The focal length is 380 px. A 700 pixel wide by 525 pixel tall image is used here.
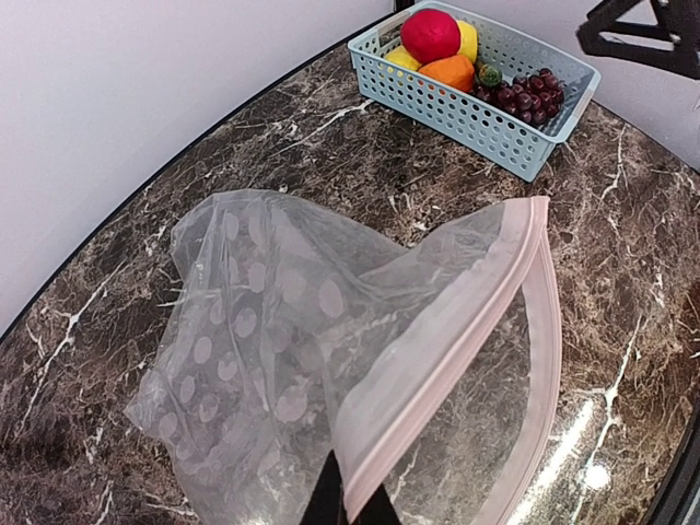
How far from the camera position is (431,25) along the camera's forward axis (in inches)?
15.58

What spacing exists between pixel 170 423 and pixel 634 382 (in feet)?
1.521

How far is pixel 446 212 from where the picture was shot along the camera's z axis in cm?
39.6

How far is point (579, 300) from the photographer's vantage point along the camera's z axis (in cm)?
33.2

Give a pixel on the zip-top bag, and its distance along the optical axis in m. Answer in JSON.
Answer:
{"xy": [263, 318], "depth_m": 0.359}

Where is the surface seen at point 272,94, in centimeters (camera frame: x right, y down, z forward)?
(-10.2, -25.5, 52.2)

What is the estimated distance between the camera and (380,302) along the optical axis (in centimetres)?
35.8

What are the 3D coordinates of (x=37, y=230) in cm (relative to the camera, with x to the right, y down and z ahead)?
(-40.2, -4.5, 38.4)

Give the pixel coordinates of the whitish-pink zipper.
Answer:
(465,356)

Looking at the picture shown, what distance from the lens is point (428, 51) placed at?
41.6 cm

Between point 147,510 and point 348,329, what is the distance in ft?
0.896

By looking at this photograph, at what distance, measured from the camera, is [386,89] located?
449mm

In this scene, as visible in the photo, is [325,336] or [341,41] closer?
[325,336]

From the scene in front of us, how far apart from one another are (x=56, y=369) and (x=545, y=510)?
0.540 m

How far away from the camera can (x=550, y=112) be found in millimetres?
408

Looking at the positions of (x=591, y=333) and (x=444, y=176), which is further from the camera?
(x=444, y=176)

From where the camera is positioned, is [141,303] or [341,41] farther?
[341,41]

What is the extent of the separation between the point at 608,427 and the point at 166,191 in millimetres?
574

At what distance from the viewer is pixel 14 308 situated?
1.309 ft
